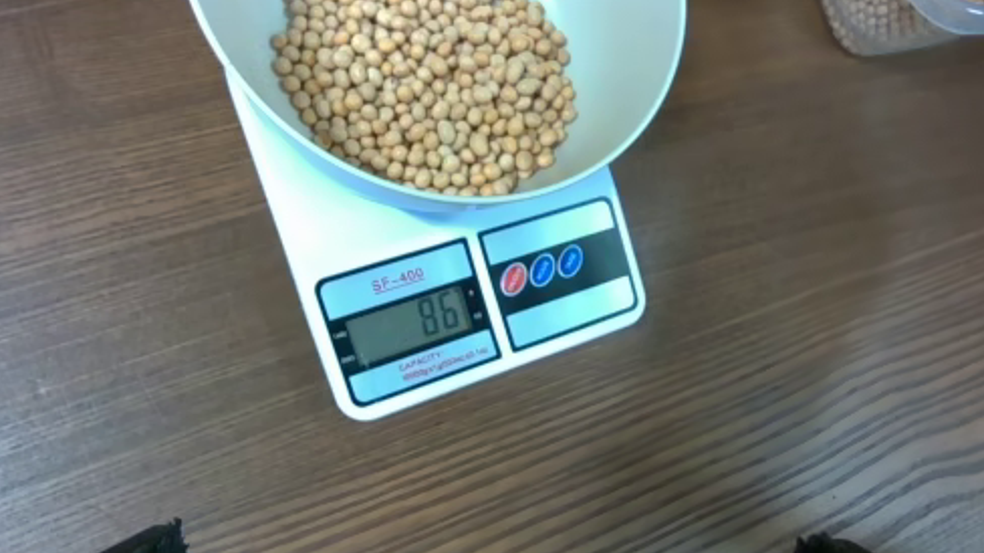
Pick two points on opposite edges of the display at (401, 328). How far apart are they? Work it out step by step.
Real span ≈ 5.1 cm
Endpoints: (354, 344), (467, 307)
Span in the image = sqrt((467 - 354)^2 + (344 - 307)^2) = 119 px
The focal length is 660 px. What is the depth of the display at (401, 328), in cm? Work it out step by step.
Depth = focal length * real span / span in the image = 660 * 5.1 / 119 = 28.3 cm
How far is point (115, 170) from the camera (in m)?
0.27
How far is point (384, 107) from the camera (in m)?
0.25
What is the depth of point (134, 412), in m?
0.26
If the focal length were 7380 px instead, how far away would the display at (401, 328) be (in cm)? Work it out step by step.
Depth = focal length * real span / span in the image = 7380 * 5.1 / 119 = 316.3 cm
